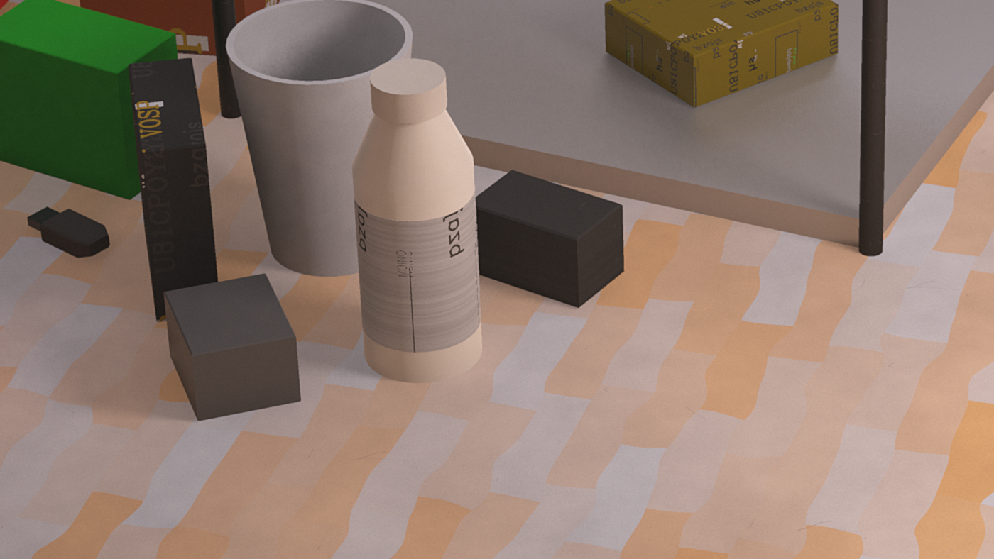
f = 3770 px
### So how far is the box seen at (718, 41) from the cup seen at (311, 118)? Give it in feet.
0.7

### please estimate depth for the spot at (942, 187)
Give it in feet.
5.4

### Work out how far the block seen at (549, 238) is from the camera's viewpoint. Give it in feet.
5.2

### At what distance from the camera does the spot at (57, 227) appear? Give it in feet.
5.4

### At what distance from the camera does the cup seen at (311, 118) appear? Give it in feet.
5.1

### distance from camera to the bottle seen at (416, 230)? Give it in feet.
4.9

